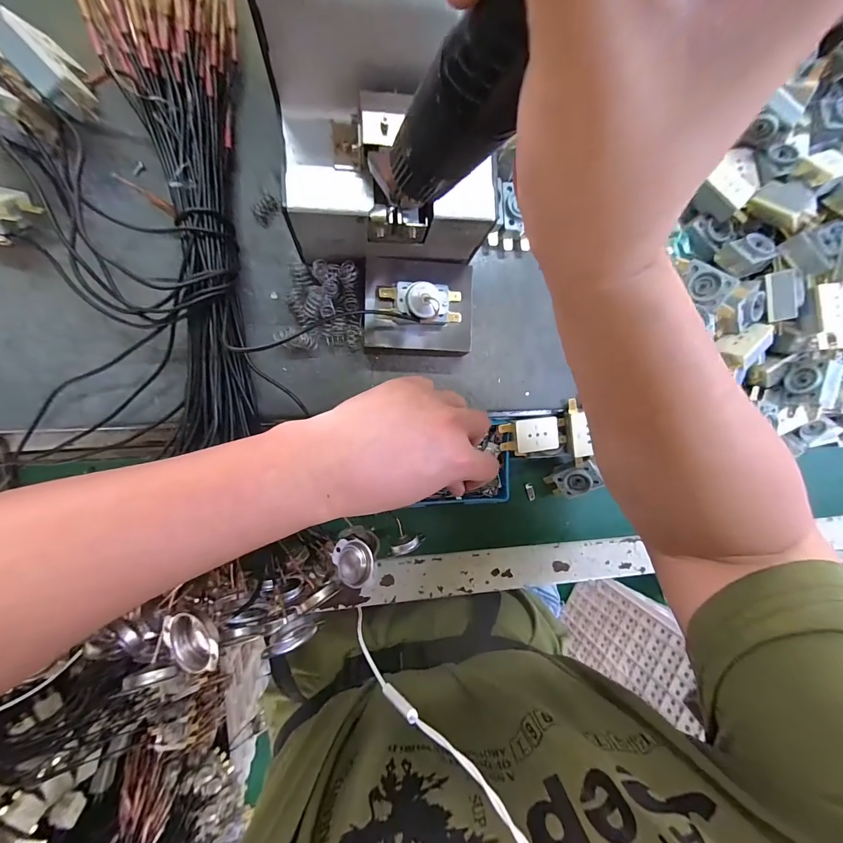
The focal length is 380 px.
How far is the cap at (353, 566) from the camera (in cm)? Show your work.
Edge pixels: (353, 537), (353, 589)
Physical size ~ 3.2 cm
Size in pixels = 589 - 537 = 52 px
Distance from the camera = focal length * physical size / size in pixels = 380 * 3.2 / 52 = 23.4 cm
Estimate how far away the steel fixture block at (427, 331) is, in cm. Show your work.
Edge pixels: (364, 307), (471, 307)
Physical size ~ 8.2 cm
Size in pixels = 471 - 364 = 107 px
Distance from the camera = focal length * physical size / size in pixels = 380 * 8.2 / 107 = 29.1 cm
